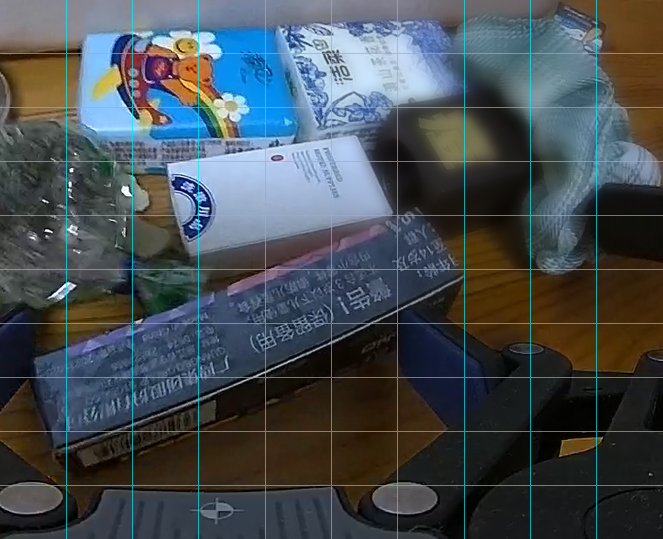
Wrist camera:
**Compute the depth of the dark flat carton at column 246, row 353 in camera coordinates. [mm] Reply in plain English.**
The dark flat carton at column 246, row 353 sits 143 millimetres from the camera.

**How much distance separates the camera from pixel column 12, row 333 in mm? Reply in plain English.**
The distance from the camera to pixel column 12, row 333 is 121 millimetres.

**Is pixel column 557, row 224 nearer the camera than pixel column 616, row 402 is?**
nope

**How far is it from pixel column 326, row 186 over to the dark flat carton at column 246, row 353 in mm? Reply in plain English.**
The dark flat carton at column 246, row 353 lies at a distance from pixel column 326, row 186 of about 58 millimetres.

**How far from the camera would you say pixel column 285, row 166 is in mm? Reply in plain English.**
From the viewpoint of this photo, pixel column 285, row 166 is 180 millimetres away.

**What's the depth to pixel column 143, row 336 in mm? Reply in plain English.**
By my estimate, pixel column 143, row 336 is 139 millimetres from the camera.

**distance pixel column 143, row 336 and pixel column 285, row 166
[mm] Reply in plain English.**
Pixel column 143, row 336 and pixel column 285, row 166 are 67 millimetres apart.

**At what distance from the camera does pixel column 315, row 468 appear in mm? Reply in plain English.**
The range from the camera to pixel column 315, row 468 is 157 millimetres.

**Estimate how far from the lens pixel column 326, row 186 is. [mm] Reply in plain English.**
Pixel column 326, row 186 appears at a camera distance of 179 millimetres.

